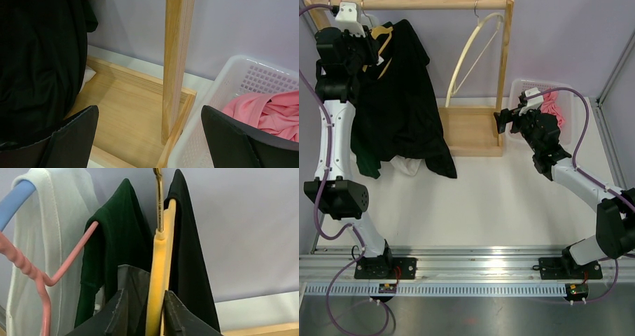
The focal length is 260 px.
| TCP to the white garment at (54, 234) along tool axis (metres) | 0.054 |
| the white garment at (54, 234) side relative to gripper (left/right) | left |
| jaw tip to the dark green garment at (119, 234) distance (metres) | 0.122 |
